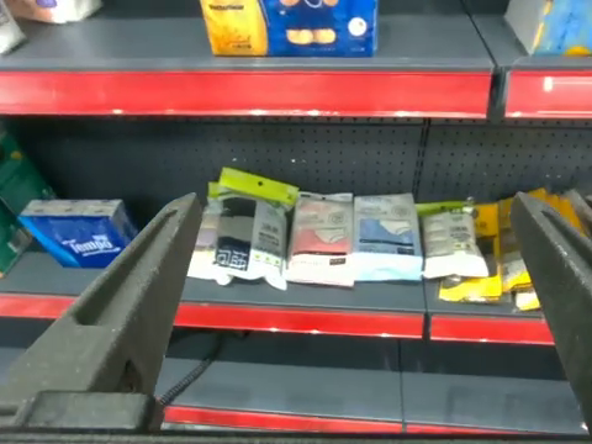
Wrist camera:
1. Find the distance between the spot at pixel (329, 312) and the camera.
around 67.5cm
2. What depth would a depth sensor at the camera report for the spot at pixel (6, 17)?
around 44.0cm
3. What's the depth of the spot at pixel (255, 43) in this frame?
around 38.0cm
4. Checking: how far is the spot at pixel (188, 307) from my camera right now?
around 71.3cm
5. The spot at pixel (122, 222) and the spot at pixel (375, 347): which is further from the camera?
the spot at pixel (375, 347)
